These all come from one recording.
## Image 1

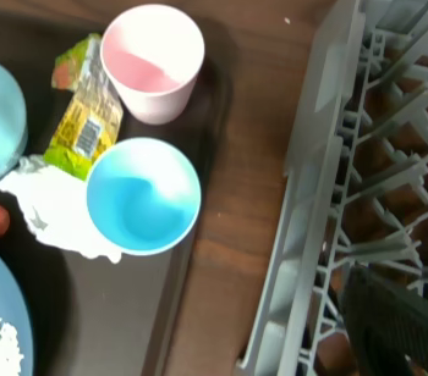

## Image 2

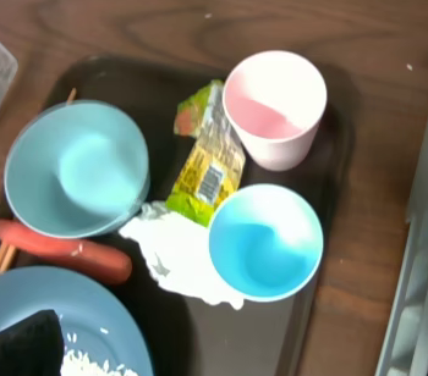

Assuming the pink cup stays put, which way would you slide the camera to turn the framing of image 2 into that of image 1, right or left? Right
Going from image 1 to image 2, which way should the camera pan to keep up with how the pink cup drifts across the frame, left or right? Right
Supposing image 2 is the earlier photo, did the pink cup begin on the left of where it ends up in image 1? No
